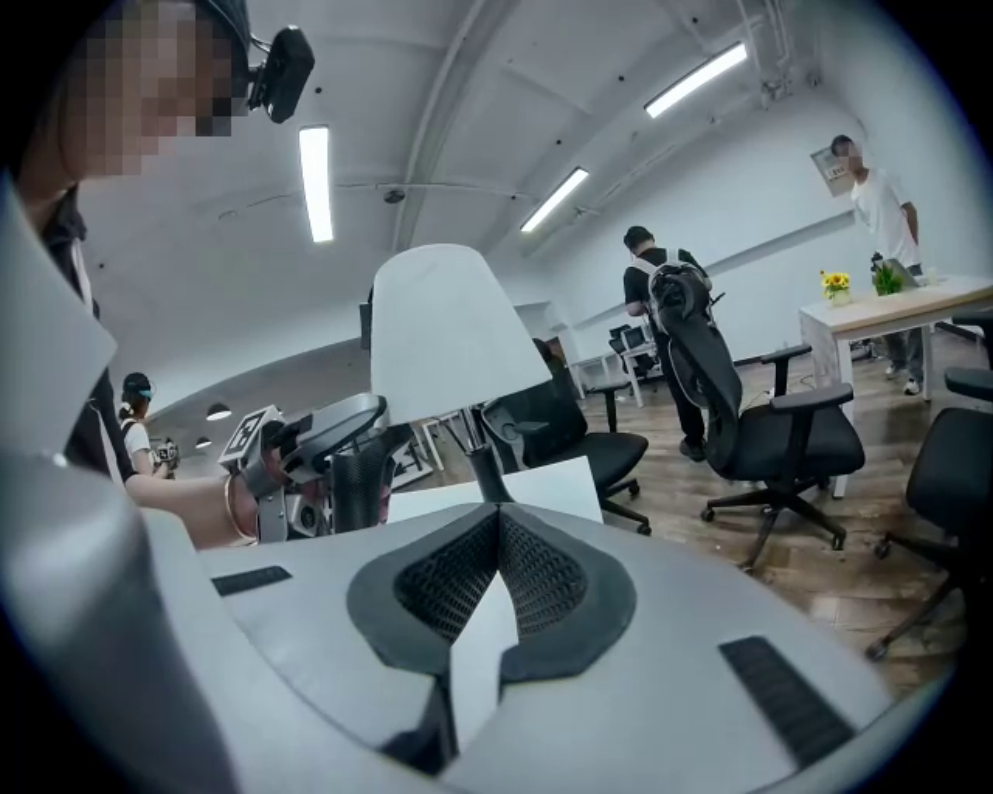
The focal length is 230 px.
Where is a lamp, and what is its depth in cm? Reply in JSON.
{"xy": [453, 346], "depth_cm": 19.7}
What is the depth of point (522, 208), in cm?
316.9
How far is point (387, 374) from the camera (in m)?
0.202
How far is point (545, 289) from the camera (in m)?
4.767
